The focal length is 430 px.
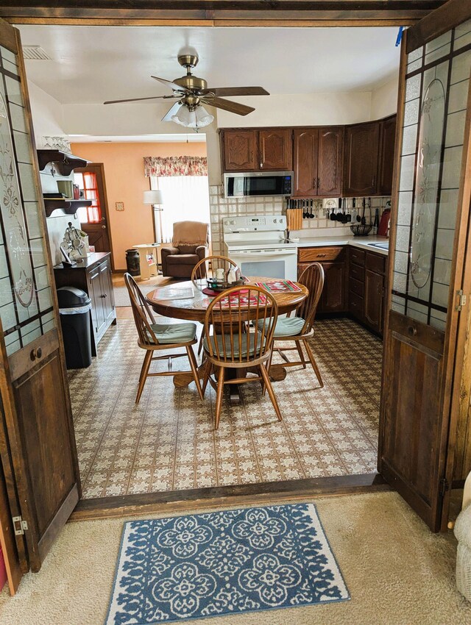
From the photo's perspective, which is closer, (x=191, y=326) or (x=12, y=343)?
(x=12, y=343)

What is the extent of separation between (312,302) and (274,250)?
1.78 m

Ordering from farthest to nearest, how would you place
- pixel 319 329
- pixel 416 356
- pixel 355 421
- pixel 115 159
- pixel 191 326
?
pixel 115 159 → pixel 319 329 → pixel 191 326 → pixel 355 421 → pixel 416 356

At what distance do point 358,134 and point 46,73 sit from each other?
11.2ft

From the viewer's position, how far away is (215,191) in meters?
5.58

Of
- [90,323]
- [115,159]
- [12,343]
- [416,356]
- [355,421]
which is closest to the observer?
[12,343]

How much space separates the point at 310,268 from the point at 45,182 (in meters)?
2.77

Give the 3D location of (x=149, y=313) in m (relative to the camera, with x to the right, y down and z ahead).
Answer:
(-0.66, 0.01, 3.35)

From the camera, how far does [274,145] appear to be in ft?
17.0

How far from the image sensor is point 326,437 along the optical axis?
2701mm

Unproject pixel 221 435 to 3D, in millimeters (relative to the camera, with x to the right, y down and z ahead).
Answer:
(-91, 783, 2758)

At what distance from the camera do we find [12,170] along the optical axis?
5.50 ft

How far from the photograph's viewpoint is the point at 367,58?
3.93 metres

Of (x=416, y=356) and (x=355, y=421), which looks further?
(x=355, y=421)

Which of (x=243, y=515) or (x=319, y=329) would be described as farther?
(x=319, y=329)

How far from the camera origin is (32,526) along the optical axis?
1.68 meters

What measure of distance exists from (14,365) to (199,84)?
235cm

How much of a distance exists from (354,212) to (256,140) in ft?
5.23

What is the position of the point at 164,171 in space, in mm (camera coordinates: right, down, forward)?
(-1435, -2849, 8781)

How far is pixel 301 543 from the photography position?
1.85 metres

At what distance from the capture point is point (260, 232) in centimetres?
559

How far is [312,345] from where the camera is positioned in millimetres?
4410

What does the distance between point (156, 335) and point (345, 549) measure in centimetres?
195
